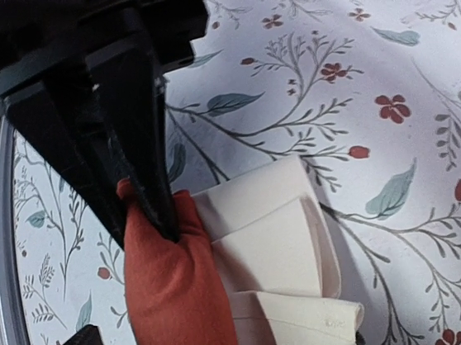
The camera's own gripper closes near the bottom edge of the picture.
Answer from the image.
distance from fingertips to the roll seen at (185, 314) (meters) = 0.017
